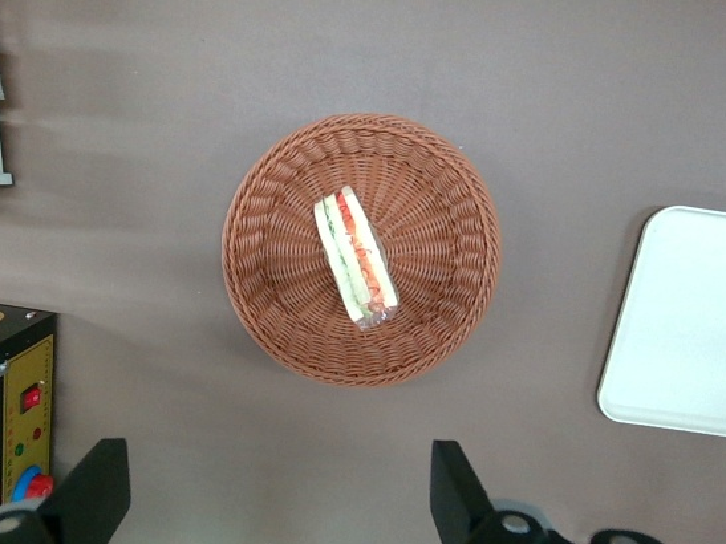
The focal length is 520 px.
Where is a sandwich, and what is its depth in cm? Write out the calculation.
Location: (355, 256)
Endpoints: (331, 266), (380, 249)
Span in pixels = √((380 − 331)² + (266 − 249)²) = 52 px
Real span ≈ 5.0 cm
Depth = focal length × real span / span in pixels = 520 × 5.0 / 52 = 50.0 cm
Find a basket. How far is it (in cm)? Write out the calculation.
Location: (422, 195)
Endpoints: (223, 250), (499, 250)
Span in pixels = 499 − 223 = 276 px
Real span ≈ 28.8 cm
Depth = focal length × real span / span in pixels = 520 × 28.8 / 276 = 54.3 cm
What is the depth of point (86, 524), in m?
0.121
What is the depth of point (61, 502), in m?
0.114
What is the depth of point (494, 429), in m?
0.642
